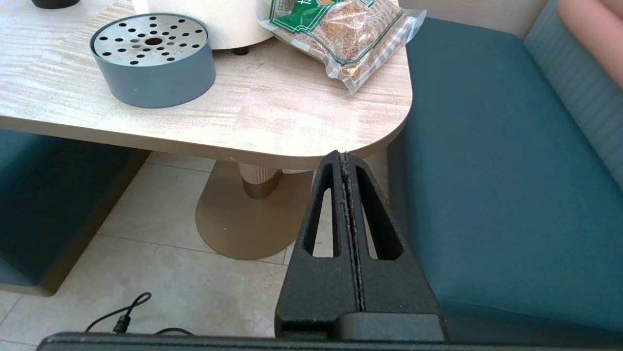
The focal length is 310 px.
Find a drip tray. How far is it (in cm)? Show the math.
Location: (154, 58)
Endpoints: (100, 70), (211, 50)
Size in the image = sqrt((211 - 100)^2 + (70 - 50)^2) = 113 px
Actual size: about 11.1 cm
Distance from the camera = focal length * actual size / size in the image = 310 * 11.1 / 113 = 30.5 cm
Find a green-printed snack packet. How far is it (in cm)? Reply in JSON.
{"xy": [340, 29], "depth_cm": 36.2}
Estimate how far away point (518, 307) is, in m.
0.535
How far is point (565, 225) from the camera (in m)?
0.635
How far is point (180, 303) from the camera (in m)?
0.861
